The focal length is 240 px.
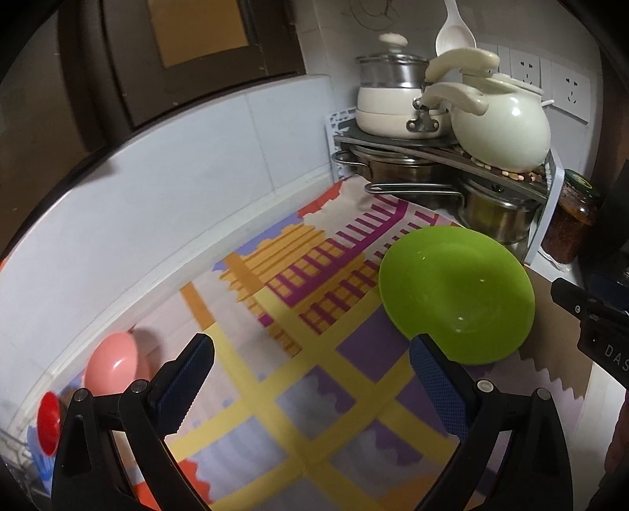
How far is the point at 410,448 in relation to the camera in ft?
0.504

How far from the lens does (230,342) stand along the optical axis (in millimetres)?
267

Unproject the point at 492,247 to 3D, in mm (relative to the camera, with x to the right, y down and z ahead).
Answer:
(254, -28, 270)

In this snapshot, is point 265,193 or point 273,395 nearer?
point 273,395

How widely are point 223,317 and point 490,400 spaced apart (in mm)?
299

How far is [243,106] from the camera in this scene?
0.929 feet

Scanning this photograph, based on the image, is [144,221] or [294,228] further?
[294,228]

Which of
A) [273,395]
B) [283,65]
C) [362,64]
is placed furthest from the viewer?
[283,65]

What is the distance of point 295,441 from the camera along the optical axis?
17.9cm

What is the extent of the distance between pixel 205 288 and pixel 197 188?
145mm

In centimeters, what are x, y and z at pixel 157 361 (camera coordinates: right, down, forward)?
(-20.7, 12.7, 25.8)

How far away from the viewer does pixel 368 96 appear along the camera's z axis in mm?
293

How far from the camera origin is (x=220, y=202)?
1.115ft

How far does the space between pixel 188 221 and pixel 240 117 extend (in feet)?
0.563

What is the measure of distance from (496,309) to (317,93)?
0.431 m

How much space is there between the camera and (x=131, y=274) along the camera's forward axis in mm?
283

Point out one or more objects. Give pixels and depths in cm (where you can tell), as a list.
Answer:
- white tiled wall (157, 189): 26.4 cm
- mat (291, 338): 26.0 cm
- pink bowl (112, 366)
- red bowl (49, 425)
